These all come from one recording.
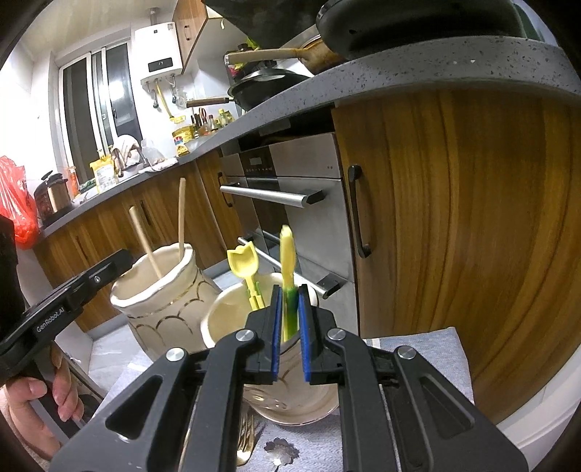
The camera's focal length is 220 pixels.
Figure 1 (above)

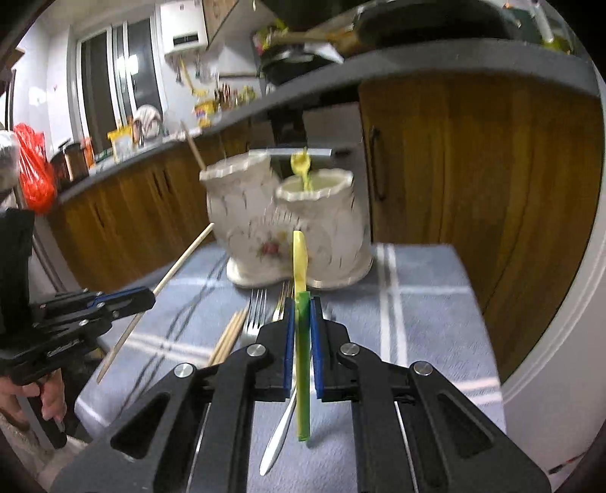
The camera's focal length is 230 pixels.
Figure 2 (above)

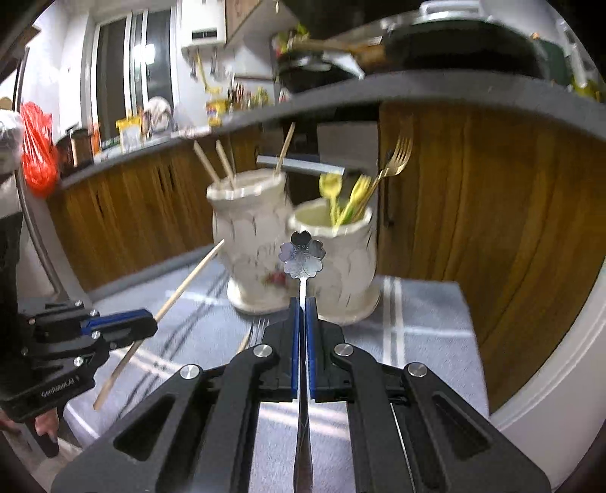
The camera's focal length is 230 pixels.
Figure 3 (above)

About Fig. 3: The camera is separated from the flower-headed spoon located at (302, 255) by 145 millimetres.
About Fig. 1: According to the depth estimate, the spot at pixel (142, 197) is 1029 millimetres from the camera.
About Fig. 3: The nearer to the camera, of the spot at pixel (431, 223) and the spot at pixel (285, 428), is the spot at pixel (285, 428).
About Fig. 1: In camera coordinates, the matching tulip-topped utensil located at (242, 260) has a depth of 166 millimetres.
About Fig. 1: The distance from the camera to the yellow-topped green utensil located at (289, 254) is 122 millimetres.
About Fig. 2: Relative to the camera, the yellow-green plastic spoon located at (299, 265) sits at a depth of 126 millimetres.
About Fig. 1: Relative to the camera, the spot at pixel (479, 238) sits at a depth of 184 millimetres.
